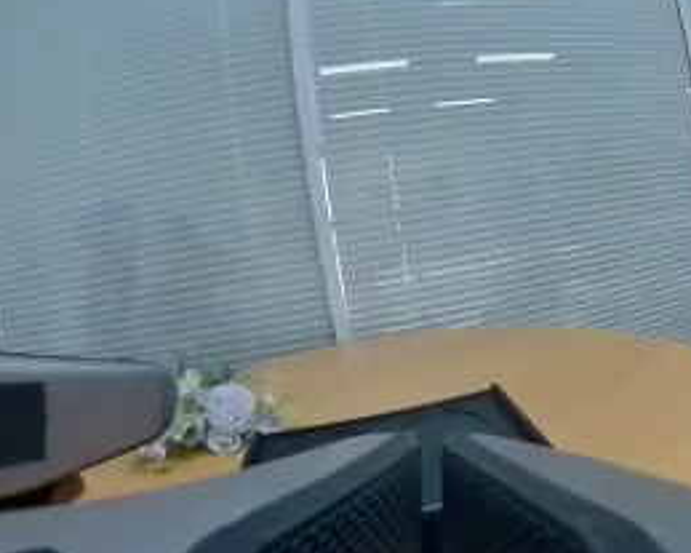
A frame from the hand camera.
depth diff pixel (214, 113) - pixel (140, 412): 731 millimeters
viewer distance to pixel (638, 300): 904 millimeters
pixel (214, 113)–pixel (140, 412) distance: 861 millimeters
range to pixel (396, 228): 885 millimeters
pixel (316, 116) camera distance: 848 millimeters
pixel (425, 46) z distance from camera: 817 millimeters
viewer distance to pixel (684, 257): 885 millimeters
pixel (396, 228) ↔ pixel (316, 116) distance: 304 millimeters
